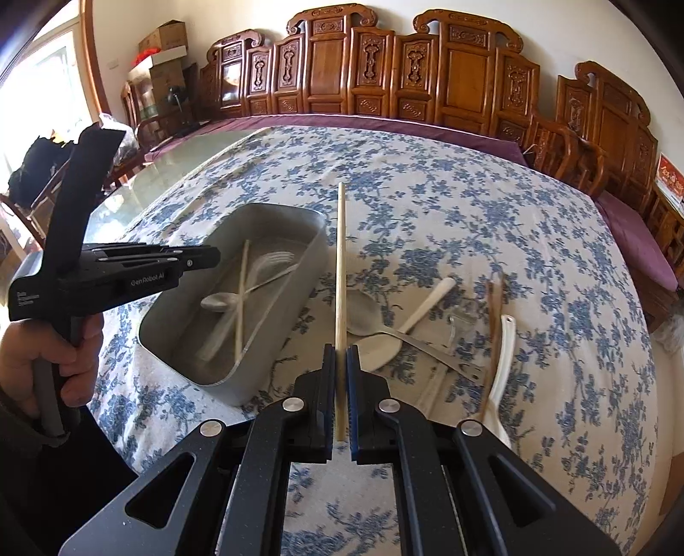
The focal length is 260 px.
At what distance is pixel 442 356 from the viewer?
0.719 feet

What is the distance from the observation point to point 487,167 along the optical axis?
1.531ft

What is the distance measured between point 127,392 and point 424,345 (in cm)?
31.8

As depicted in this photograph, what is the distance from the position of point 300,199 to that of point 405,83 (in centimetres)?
105.8

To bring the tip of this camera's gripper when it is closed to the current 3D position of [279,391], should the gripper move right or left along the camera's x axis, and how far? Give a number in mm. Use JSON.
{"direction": "left", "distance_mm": 53}

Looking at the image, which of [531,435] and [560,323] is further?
[560,323]

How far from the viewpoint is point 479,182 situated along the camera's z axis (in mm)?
419

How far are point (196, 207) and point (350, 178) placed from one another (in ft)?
0.925

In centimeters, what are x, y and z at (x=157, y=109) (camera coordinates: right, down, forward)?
(-124.6, -122.4, 114.8)

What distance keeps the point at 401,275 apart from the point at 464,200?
0.209m

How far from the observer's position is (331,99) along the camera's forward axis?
112.1 centimetres

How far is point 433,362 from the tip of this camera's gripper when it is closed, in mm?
124

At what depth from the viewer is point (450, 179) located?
1.392 feet

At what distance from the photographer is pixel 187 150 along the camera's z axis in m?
0.688

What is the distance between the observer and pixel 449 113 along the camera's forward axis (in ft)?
3.095

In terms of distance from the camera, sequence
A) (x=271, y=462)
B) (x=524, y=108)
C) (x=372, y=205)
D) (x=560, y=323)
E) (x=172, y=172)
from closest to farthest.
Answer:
(x=271, y=462) < (x=560, y=323) < (x=372, y=205) < (x=172, y=172) < (x=524, y=108)

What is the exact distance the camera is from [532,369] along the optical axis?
200mm

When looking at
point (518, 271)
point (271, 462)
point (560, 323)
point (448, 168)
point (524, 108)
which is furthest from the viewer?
point (524, 108)

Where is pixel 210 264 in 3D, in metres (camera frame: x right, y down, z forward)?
(-0.113, -0.021, 0.211)

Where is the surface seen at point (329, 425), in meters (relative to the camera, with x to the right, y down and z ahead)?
(-0.003, 0.042, 0.073)

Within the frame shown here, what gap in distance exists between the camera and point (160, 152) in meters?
1.104

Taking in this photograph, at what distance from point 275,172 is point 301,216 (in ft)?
0.793

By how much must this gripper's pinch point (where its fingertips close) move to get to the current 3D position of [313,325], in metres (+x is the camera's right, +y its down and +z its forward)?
(-0.026, -0.001, 0.121)

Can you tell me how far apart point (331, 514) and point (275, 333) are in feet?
0.512

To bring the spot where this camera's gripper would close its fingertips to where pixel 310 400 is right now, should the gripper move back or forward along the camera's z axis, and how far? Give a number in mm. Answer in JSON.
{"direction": "back", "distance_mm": 47}

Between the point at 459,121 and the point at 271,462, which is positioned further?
the point at 459,121

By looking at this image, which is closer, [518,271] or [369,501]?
[369,501]
